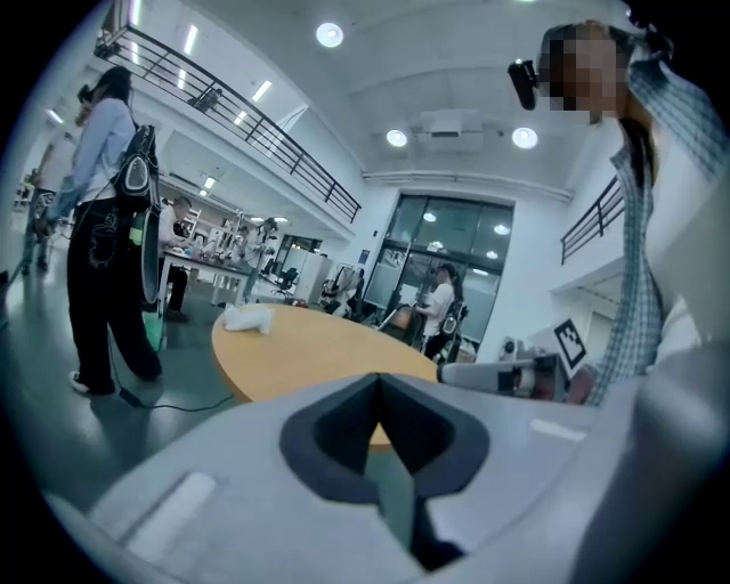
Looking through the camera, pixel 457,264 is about 3.28 metres away.
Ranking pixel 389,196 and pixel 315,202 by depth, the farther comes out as pixel 389,196.
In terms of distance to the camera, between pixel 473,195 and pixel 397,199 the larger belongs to pixel 397,199.
